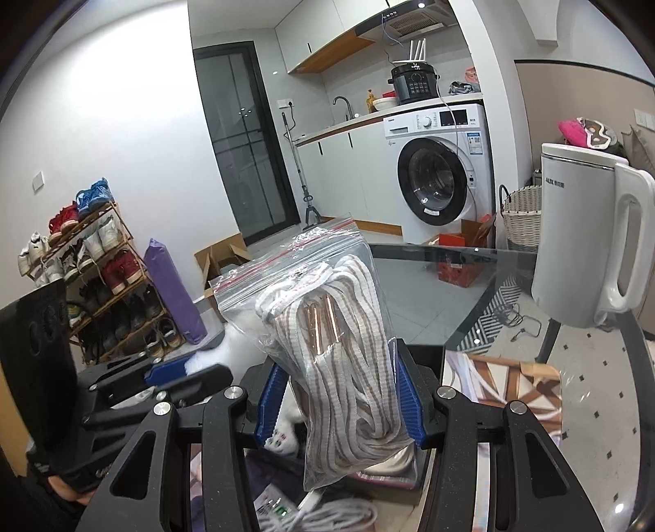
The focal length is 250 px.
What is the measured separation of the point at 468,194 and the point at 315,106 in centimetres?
196.8

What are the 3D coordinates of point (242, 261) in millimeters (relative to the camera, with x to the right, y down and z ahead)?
(-524, -122, 1278)

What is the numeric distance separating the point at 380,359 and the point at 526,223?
956 millimetres

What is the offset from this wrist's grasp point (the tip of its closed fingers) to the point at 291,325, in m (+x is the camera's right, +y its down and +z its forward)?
(-0.020, -0.020, -0.032)

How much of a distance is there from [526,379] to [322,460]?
0.23 metres

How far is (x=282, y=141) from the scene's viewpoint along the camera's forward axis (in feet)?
6.85

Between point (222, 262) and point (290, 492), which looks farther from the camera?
point (222, 262)

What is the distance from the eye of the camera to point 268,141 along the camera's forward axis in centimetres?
203.9

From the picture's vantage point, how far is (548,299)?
25.8 cm

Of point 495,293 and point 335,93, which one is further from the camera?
point 335,93

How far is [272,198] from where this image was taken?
2251mm

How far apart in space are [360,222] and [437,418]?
205.0 cm

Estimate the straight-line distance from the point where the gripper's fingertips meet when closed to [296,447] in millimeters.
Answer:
138

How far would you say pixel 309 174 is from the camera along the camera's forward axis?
7.319 ft

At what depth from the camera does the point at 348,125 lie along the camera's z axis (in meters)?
1.56

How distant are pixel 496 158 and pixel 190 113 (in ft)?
5.59

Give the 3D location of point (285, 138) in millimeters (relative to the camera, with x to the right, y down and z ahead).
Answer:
(-525, -1397, 2093)

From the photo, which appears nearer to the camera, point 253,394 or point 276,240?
point 253,394

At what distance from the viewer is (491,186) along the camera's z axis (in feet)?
3.32

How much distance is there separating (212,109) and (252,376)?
97.17 inches

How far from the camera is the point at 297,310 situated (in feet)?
0.33

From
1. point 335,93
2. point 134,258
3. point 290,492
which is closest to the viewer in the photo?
point 290,492

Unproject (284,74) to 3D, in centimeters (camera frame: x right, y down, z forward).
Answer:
(-55.9, -211.1, 183.1)

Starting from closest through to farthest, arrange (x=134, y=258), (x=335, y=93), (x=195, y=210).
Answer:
(x=134, y=258), (x=195, y=210), (x=335, y=93)

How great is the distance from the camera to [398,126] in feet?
3.90

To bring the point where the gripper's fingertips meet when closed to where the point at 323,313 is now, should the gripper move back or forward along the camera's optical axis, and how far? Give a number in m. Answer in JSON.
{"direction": "back", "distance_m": 0.026}

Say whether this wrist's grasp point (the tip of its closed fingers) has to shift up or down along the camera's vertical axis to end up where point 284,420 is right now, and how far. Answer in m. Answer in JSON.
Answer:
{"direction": "down", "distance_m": 0.090}
